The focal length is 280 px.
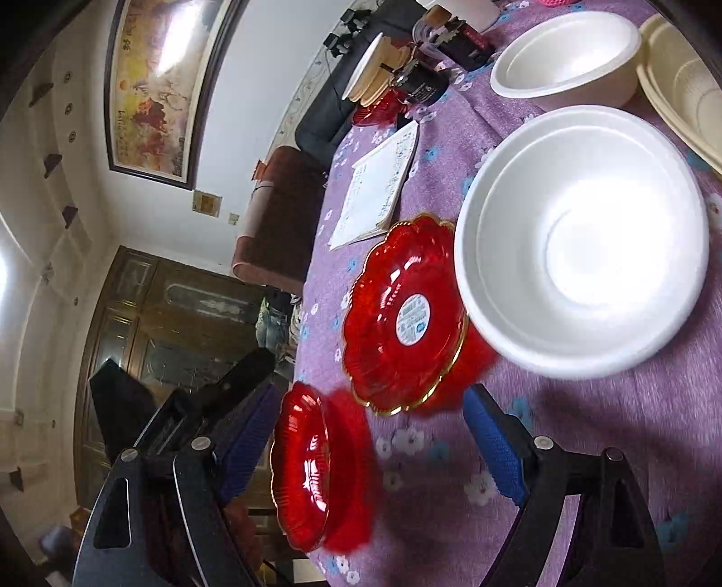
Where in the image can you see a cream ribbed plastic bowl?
(683, 84)

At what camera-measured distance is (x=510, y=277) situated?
0.444 feet

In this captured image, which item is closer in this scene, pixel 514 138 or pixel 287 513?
pixel 514 138

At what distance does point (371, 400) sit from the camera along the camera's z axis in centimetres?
21.1

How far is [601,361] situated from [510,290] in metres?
0.069

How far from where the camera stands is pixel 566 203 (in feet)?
0.392

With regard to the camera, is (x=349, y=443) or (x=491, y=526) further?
(x=349, y=443)

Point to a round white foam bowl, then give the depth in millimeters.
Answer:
(583, 239), 113 millimeters

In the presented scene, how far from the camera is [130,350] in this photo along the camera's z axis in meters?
2.234

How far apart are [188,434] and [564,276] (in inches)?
8.76

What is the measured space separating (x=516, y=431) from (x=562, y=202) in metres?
0.125

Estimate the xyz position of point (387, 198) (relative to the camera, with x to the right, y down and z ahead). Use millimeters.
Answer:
(31, -114, 323)

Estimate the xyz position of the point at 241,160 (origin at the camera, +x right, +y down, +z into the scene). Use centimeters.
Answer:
(-92.8, -103.9, 185.0)

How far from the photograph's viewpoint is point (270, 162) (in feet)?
5.406

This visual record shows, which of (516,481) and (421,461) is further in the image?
(421,461)

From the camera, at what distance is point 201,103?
4.370 ft

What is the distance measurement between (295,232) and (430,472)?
4.857 ft

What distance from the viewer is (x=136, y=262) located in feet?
8.645

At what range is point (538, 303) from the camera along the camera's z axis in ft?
0.411
